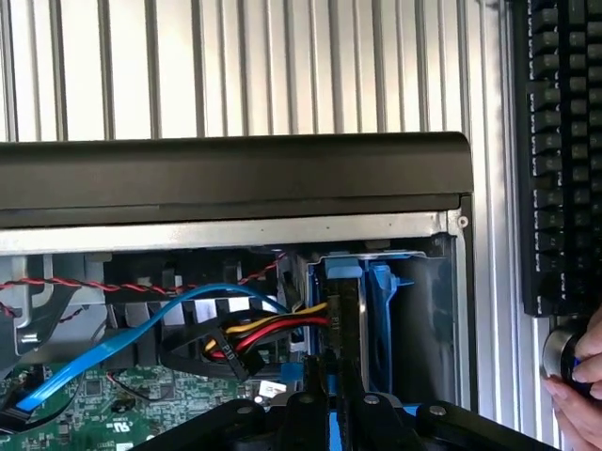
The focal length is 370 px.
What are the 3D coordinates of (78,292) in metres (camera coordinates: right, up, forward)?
(-0.133, -0.038, 0.219)

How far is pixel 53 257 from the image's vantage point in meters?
0.185

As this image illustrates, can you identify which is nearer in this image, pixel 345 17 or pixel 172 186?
pixel 172 186

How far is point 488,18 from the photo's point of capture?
13.53 inches

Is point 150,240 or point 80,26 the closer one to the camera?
point 150,240

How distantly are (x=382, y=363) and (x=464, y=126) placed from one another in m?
0.245

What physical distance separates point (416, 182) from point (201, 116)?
228 millimetres

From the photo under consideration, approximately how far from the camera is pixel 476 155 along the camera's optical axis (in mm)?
345

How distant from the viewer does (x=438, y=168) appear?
163mm

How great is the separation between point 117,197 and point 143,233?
0.018 metres

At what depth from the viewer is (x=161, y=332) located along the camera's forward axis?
23.1 cm

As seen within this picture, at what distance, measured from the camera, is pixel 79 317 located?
11.95 inches

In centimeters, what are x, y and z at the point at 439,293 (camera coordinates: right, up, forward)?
(7.4, -3.4, 19.5)

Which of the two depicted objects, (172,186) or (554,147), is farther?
(554,147)

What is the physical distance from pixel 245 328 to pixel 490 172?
0.297m

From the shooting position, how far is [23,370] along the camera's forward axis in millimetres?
295

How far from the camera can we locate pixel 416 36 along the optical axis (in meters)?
0.340
